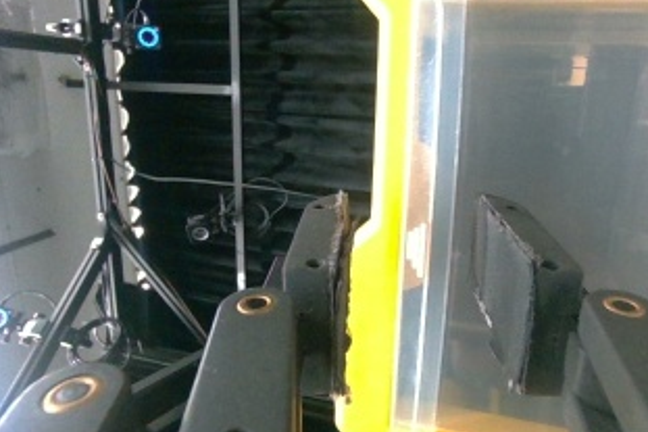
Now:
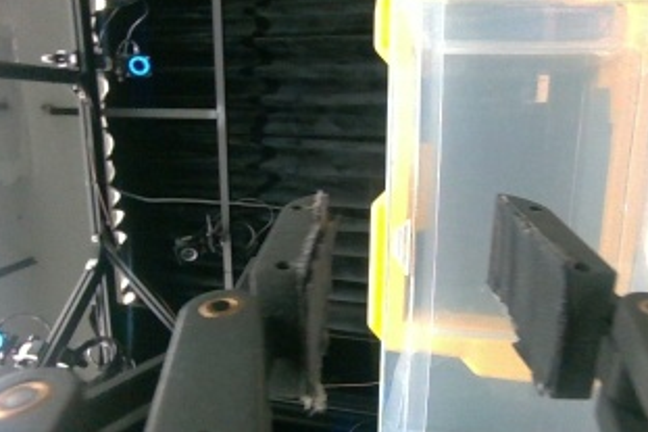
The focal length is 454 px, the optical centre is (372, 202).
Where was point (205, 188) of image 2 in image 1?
[217, 167]
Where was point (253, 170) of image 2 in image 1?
[267, 149]
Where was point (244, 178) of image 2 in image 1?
[258, 157]
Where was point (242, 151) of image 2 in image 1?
[257, 129]
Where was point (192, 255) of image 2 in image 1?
[204, 235]
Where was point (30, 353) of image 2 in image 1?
[34, 331]
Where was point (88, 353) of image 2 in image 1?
[94, 333]
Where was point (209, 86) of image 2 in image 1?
[224, 61]
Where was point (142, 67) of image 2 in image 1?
[151, 39]
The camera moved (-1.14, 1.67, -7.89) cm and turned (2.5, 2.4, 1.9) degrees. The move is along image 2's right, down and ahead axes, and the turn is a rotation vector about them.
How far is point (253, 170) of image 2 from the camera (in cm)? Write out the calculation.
In image 1: (267, 149)
Lens distortion: small
With the camera's turn undone = (267, 149) rotated by (-2.5, -2.4, -1.9) degrees = (246, 172)
Shift in x = 246 − 253 = -7 px, too small to triangulate
Depth by eye ≈ 213.5 cm
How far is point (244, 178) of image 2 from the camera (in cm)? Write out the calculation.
In image 1: (258, 157)
Lens distortion: small
With the camera's turn undone = (258, 157) rotated by (-2.5, -2.4, -1.9) degrees = (237, 181)
Shift in x = 237 − 244 = -7 px, too small to triangulate
Depth by eye ≈ 214.9 cm
